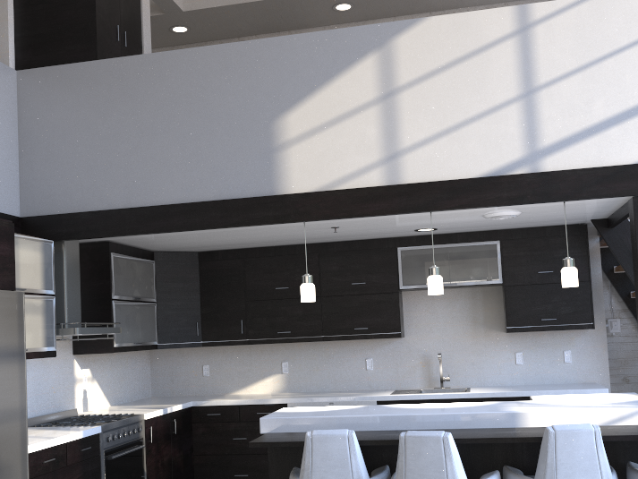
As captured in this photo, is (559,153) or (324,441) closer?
(324,441)

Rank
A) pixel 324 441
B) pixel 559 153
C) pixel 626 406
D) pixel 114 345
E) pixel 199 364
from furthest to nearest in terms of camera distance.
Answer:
1. pixel 199 364
2. pixel 114 345
3. pixel 559 153
4. pixel 626 406
5. pixel 324 441

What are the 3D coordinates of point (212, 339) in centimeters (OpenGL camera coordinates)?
(-101, -95, -747)

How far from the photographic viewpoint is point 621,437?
3935 millimetres

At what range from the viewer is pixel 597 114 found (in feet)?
16.6

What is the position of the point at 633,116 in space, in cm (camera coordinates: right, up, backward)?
(196, 76, -503)

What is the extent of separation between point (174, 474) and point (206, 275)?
192 centimetres

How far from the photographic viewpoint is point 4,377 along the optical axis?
13.9ft

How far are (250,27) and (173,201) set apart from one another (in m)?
3.32

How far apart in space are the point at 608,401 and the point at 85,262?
4097mm

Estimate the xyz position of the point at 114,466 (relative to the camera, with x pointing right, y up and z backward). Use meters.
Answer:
(-1.44, -1.60, -5.50)

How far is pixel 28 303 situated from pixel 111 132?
4.48 ft

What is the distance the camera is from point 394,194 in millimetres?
5235

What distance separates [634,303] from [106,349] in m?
4.76

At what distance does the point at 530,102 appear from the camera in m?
5.16

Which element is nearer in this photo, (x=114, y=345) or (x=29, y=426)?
(x=29, y=426)

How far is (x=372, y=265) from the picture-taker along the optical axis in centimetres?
725

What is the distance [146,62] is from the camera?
18.7ft

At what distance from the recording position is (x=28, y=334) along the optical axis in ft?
16.8

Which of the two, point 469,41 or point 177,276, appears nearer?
point 469,41

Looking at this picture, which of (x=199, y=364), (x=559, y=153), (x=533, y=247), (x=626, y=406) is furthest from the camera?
(x=199, y=364)

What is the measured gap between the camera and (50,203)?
574 cm

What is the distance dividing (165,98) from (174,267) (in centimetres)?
220
